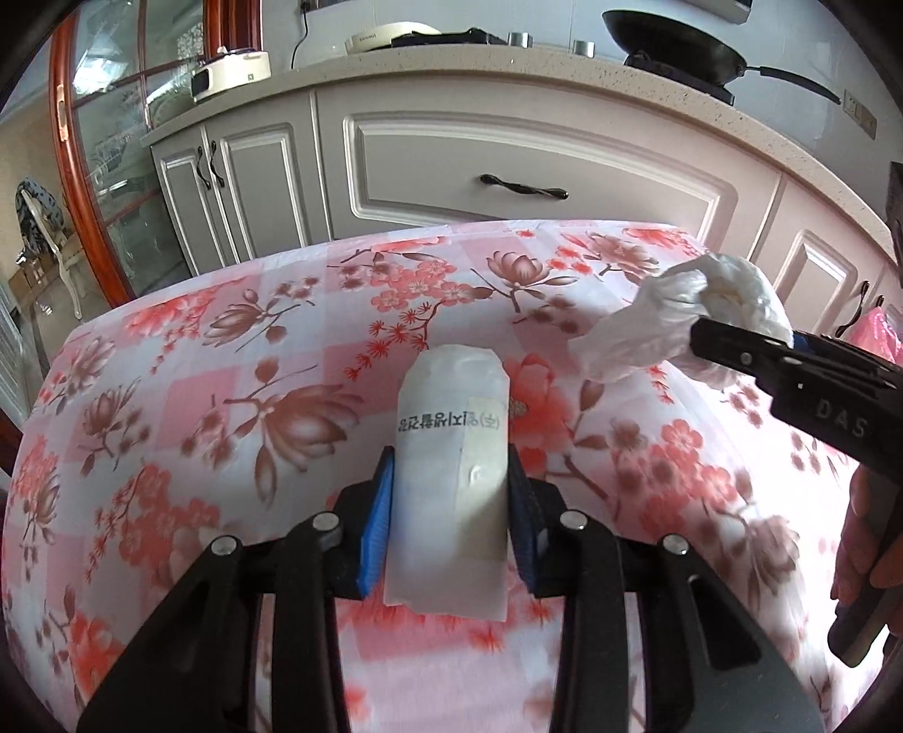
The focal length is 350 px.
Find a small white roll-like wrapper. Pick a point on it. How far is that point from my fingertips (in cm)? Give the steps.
Where the fingertips would meet: at (449, 461), depth ≈ 13.1 cm
Small white roll-like wrapper: at (446, 558), depth ≈ 8.8 cm
Ahead = object depth - fingertip depth = 8.8 - 13.1 = -4.3 cm
Right of the fingertips ≈ -0.1 cm
Down from the fingertips ≈ 1.8 cm
Total distance = √(ahead² + right² + down²) = √((-4.3)² + (-0.1)² + 1.8²) = 4.7 cm
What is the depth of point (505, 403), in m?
0.121
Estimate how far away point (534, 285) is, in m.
0.250
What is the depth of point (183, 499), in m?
0.128
